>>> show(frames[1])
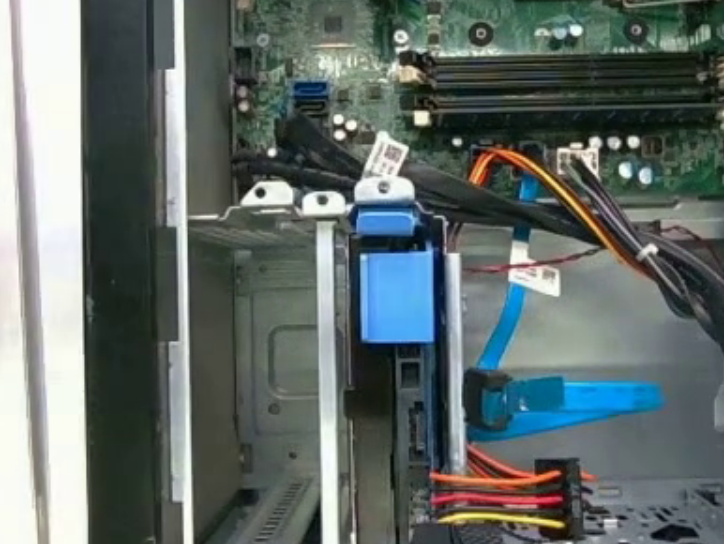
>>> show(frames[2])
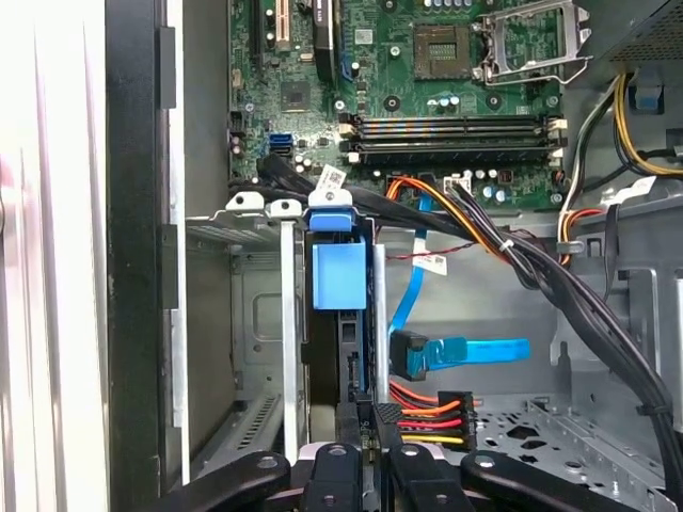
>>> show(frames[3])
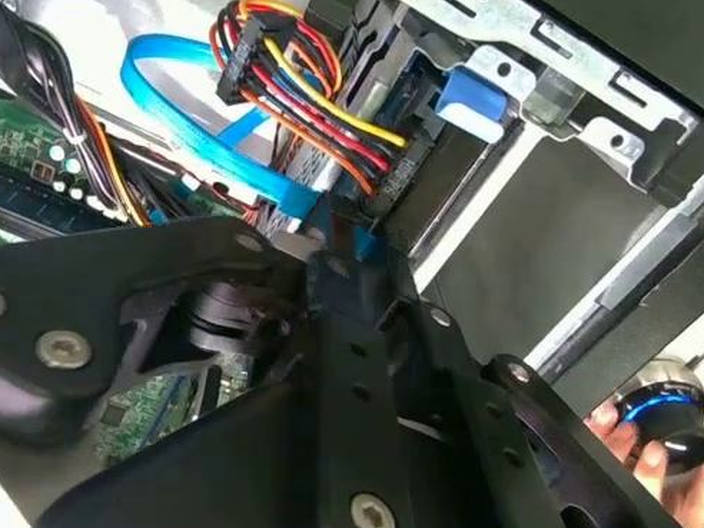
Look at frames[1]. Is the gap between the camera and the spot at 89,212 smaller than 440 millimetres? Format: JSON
{"estimate": true}
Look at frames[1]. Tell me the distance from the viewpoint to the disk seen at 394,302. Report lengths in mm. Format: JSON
{"estimate_mm": 218}
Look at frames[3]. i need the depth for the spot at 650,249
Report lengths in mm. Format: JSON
{"estimate_mm": 154}
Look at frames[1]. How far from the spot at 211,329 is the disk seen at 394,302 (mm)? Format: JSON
{"estimate_mm": 137}
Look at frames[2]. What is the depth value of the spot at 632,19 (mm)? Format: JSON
{"estimate_mm": 248}
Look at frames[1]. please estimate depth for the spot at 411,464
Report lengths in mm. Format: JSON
{"estimate_mm": 222}
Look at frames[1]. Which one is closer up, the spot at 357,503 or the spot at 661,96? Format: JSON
{"estimate": "spot at 357,503"}
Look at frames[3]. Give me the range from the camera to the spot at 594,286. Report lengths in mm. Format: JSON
{"estimate_mm": 162}
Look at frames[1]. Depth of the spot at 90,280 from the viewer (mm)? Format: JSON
{"estimate_mm": 207}
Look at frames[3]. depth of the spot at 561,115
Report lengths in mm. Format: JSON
{"estimate_mm": 147}
